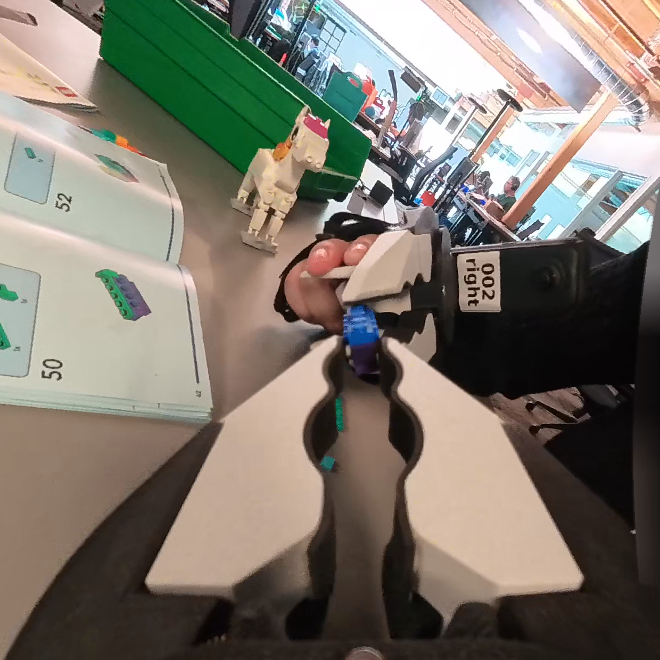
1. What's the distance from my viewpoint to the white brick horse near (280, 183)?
14.9 in
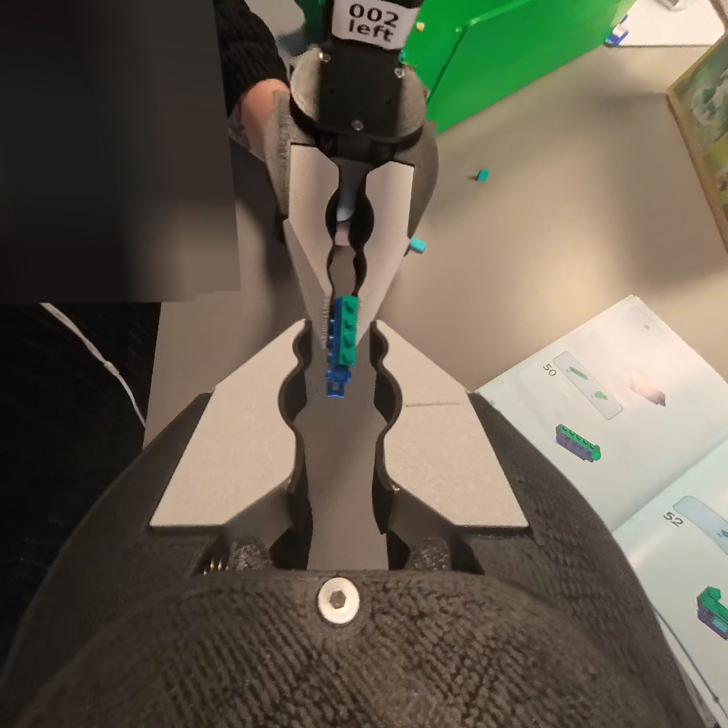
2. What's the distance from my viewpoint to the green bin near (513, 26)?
10.0 in
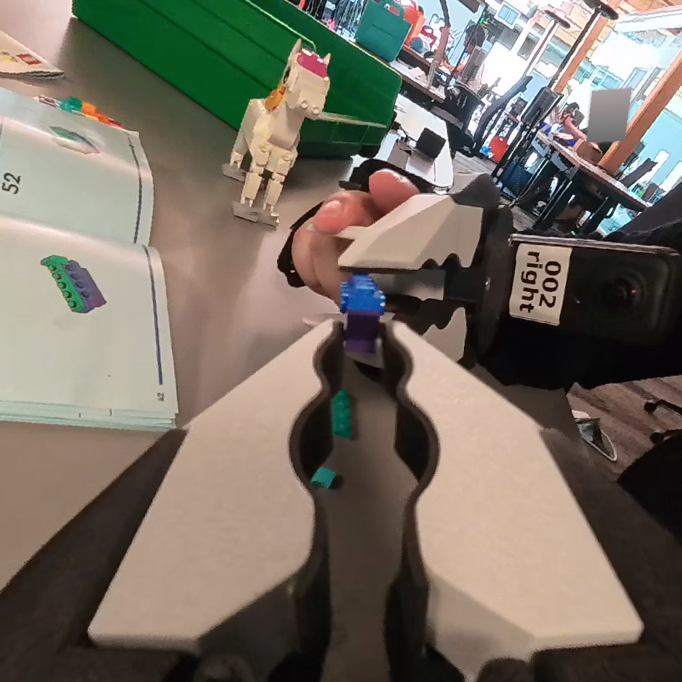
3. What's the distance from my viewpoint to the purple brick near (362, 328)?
5.5 in
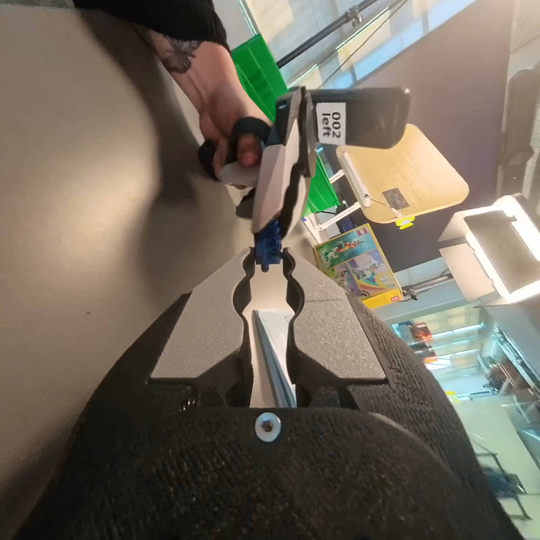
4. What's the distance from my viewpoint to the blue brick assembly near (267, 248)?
5.7 in
